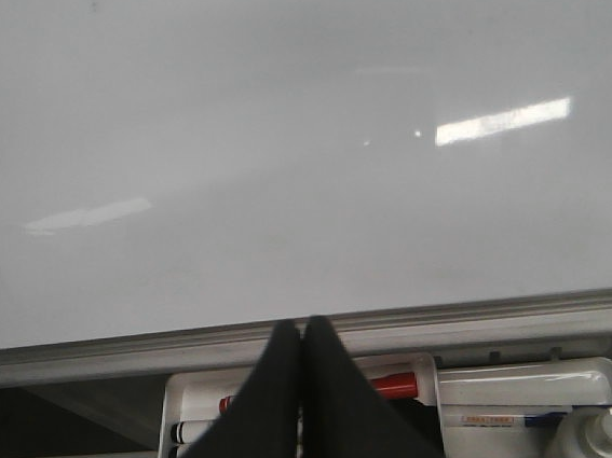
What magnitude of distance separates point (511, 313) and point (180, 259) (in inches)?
5.71

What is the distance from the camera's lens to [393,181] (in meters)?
0.215

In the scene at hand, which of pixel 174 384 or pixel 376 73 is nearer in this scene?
pixel 376 73

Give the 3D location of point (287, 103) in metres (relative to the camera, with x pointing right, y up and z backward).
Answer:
(-0.007, 0.051, -0.214)

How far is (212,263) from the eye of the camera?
0.240 metres

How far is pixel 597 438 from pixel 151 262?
23.1cm

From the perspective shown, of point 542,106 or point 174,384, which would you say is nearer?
point 542,106

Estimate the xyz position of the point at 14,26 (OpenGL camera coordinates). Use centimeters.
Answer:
(-12.5, 8.7, -22.6)

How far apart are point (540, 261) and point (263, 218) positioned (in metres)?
0.115

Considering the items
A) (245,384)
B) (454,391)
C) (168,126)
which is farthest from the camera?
(454,391)

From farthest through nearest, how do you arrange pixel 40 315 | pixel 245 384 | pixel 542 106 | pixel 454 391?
1. pixel 454 391
2. pixel 40 315
3. pixel 542 106
4. pixel 245 384

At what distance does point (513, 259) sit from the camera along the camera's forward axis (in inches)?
8.48

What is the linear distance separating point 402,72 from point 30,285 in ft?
0.658

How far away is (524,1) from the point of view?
0.617 feet

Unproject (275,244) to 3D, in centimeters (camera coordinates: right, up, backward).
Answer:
(-1.3, -0.7, -23.2)

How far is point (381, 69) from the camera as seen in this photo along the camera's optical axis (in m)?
0.204

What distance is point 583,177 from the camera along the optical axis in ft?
0.661

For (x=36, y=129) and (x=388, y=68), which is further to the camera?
(x=36, y=129)

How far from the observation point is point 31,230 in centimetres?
25.2

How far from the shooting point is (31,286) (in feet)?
0.854

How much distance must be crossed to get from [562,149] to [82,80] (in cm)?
19.8

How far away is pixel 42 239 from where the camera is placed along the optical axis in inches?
9.92

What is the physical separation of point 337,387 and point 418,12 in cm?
15.8
